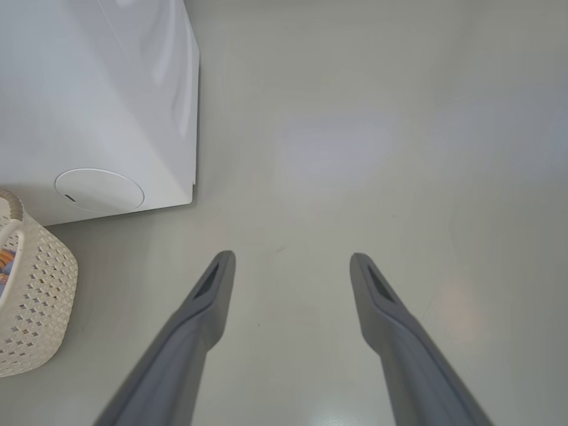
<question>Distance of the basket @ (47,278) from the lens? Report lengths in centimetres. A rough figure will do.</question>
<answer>34 cm.</answer>
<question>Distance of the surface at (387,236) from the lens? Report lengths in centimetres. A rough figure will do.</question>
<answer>40 cm.</answer>
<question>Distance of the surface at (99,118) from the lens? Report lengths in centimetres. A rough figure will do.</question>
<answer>27 cm.</answer>
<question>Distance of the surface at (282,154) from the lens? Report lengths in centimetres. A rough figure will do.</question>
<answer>49 cm.</answer>
